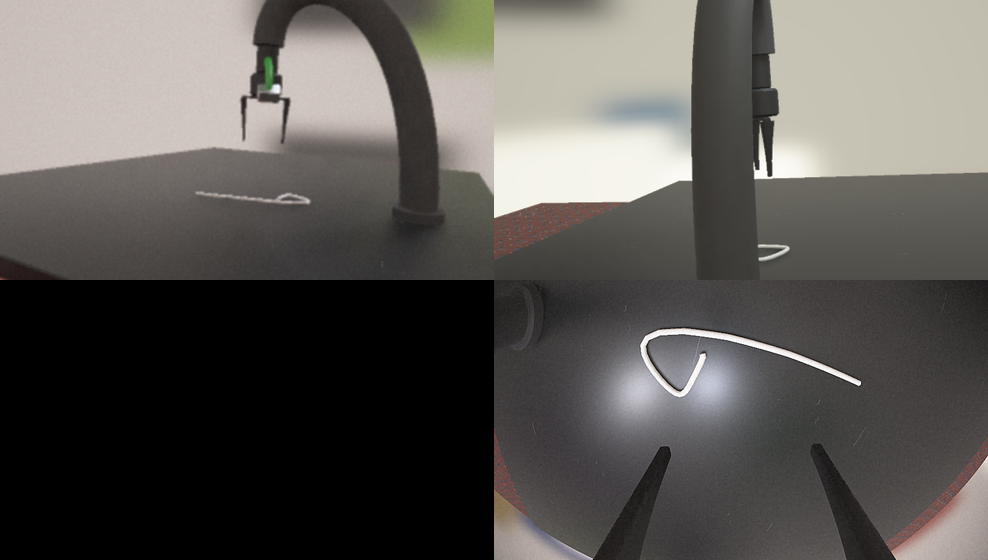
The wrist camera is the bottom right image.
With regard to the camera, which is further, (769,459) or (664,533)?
(664,533)

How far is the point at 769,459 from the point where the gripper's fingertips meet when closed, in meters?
0.17

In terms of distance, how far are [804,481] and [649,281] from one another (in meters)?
0.32

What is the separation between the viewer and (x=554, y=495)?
0.33 metres

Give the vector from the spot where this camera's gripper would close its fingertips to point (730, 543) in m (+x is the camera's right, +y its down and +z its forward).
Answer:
(-0.021, 0.241, 0.278)

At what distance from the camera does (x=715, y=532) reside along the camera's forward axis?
1.197ft

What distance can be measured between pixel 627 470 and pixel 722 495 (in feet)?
0.49

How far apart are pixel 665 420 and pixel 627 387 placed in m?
0.06

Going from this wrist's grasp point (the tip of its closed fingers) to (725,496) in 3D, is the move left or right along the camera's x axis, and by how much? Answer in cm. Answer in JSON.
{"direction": "left", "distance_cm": 2.3}

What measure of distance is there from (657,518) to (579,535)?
368 millimetres

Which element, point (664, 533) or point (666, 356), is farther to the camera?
point (664, 533)

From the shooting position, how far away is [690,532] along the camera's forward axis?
367 millimetres

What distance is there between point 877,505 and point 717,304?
45.4 centimetres

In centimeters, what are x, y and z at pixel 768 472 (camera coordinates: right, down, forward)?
(3.7, 7.2, 28.3)

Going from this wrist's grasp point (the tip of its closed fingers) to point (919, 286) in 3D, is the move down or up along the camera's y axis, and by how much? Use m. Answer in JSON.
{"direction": "up", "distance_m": 0.178}

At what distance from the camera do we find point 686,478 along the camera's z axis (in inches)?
11.33

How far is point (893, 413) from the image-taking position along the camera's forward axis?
241 mm

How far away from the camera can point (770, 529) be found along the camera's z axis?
36.4 cm

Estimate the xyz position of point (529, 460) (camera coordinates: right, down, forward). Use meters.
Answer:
(-0.443, 0.084, 0.278)

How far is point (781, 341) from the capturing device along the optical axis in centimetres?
19.6

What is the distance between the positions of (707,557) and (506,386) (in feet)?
1.84

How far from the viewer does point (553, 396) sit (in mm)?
215

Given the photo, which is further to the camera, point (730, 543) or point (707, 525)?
point (730, 543)

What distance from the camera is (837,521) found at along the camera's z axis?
2.88 inches

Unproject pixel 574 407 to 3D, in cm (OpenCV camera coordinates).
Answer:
(-22.8, -1.7, 22.5)
